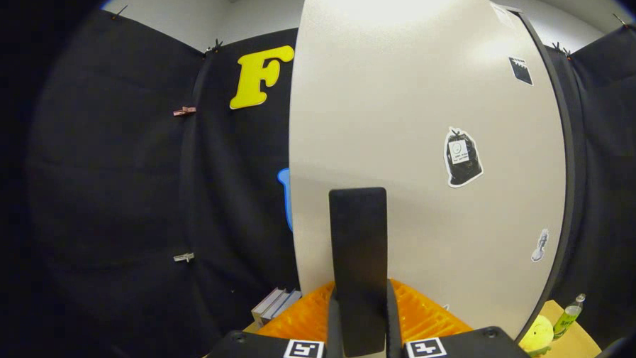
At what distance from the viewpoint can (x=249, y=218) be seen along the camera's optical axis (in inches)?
33.47

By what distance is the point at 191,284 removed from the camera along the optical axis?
2.752ft

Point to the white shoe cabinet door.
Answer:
[425, 130]

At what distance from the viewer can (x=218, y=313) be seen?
2.819 feet

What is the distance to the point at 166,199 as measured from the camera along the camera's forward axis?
0.825m

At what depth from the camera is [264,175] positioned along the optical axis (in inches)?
33.43

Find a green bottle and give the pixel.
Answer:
(568, 317)

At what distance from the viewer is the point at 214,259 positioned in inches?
34.58

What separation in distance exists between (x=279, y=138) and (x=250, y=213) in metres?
0.332

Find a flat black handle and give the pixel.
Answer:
[359,251]

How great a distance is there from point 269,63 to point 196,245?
36.74 inches

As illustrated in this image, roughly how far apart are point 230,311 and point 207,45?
1534 mm

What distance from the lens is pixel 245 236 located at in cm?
85.1

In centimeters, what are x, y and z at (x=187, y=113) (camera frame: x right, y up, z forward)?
(-61.8, 33.7, 91.3)

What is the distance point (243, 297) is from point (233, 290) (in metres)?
0.057

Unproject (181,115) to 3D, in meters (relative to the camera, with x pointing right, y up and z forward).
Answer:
(-0.646, 0.324, 0.898)

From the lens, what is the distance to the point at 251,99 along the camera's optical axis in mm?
881
